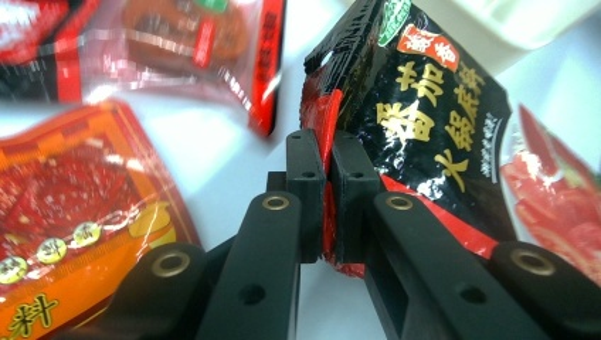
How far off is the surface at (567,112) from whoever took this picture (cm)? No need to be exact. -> Roughly 25cm.
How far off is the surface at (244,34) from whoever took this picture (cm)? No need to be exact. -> Somewhere near 16cm.
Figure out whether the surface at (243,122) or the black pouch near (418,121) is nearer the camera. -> That would be the black pouch near (418,121).
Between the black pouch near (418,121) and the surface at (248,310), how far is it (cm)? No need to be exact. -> Around 10cm.
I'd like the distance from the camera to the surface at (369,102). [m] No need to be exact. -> That's 0.13m.
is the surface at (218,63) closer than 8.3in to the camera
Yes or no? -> Yes.
